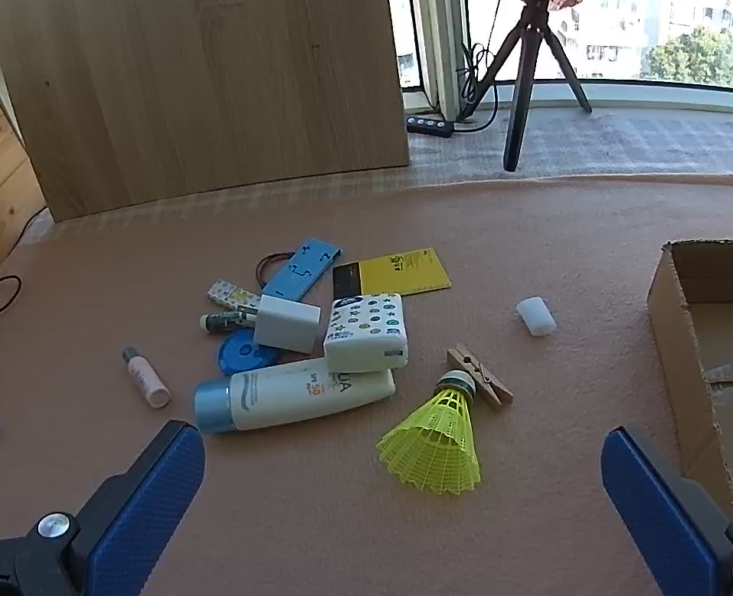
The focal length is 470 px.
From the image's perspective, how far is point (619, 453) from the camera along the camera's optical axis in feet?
0.300

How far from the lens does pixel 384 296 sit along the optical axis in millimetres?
362

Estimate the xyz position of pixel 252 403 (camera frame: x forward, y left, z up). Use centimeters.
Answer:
(31.4, 7.9, -7.2)

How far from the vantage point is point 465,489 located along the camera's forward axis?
10.74 inches

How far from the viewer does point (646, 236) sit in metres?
0.385

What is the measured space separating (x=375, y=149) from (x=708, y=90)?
538 millimetres

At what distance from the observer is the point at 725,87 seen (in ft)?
1.772

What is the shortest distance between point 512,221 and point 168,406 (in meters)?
0.346

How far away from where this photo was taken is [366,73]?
1.515 feet

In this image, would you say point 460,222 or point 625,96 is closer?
point 460,222

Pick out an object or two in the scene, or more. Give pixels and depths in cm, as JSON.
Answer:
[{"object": "yellow shuttlecock", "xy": [435, 437], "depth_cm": 25.5}]

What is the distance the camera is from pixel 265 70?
46.6 centimetres

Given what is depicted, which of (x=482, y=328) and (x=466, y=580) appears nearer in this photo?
(x=466, y=580)

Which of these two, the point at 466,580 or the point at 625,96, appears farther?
the point at 625,96

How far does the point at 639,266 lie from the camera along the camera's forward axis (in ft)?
1.191

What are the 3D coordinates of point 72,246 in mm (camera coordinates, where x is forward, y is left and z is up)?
(551, 399, 68)

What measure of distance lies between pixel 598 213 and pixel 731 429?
0.245 meters

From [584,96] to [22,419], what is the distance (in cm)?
74.4
